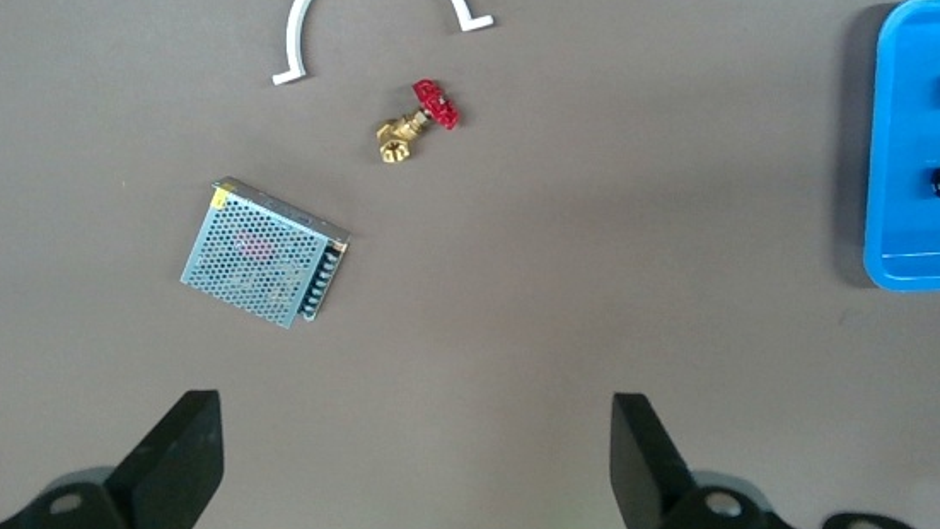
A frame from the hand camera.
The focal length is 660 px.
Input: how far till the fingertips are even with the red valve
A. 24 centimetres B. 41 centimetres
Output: B
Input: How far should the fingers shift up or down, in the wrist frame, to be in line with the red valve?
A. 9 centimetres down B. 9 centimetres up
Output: B
